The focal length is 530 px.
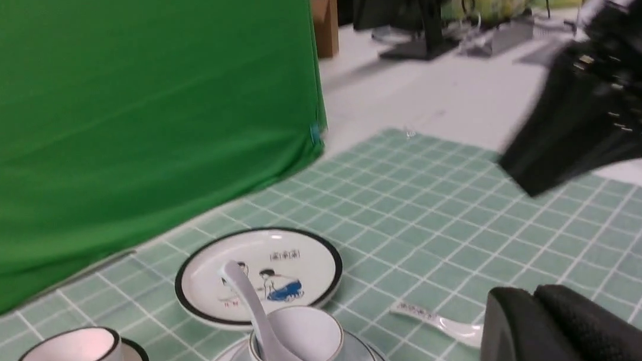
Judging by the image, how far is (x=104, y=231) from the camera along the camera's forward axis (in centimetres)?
68.0

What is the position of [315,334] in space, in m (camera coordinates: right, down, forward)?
(-0.004, 0.125, 0.433)

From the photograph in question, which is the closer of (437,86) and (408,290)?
(408,290)

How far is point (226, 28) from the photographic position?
752mm

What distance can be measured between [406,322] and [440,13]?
124.5 centimetres

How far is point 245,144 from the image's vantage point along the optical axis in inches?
32.54

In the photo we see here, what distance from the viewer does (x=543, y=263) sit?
0.63 metres

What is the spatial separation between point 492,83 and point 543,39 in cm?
50.7

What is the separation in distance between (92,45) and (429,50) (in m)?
1.11

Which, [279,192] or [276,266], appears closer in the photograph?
[276,266]

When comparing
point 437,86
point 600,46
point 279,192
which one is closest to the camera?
point 600,46

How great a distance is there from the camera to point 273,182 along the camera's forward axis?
86.5 centimetres

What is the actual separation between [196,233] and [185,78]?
0.21 meters

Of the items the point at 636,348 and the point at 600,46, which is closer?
the point at 636,348

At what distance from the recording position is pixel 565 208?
29.17 inches

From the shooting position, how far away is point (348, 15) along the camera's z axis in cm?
191.3

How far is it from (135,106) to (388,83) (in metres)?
0.78

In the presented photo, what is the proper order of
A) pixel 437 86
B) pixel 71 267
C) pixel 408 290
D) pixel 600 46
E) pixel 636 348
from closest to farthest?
pixel 636 348, pixel 600 46, pixel 408 290, pixel 71 267, pixel 437 86

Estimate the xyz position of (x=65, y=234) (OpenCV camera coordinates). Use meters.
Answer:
(-0.309, 0.066, 0.644)

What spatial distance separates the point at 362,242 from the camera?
27.19 inches

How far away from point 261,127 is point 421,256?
33.8 cm

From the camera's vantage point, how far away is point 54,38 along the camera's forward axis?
1.930ft

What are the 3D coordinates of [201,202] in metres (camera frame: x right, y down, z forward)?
(-0.176, 0.033, 0.782)
